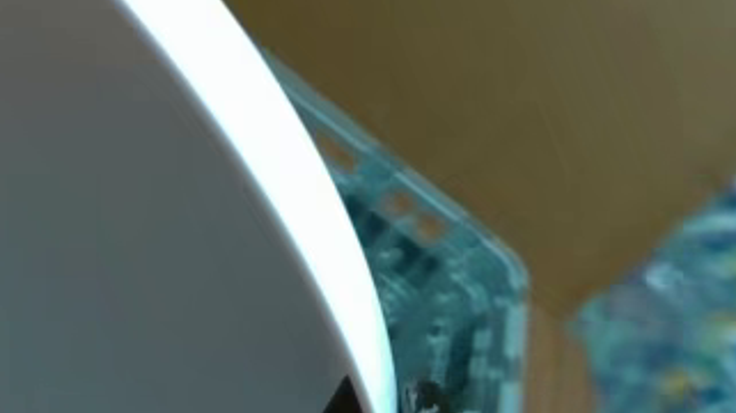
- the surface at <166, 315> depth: 0.106 m
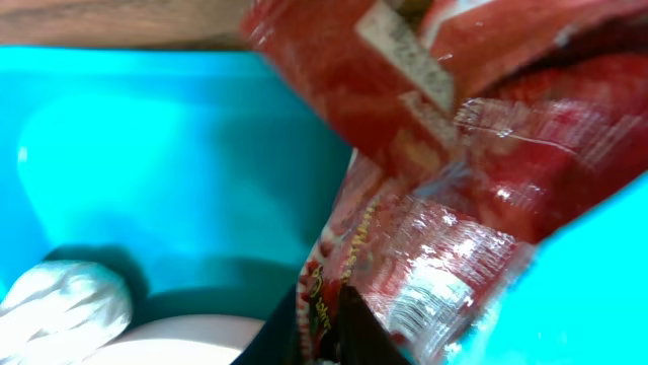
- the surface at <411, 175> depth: 0.084 m
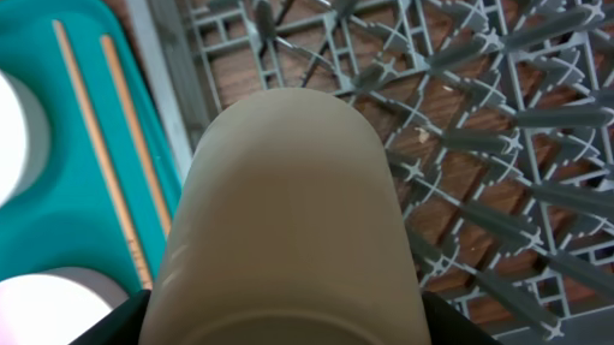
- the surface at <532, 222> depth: 0.289 m
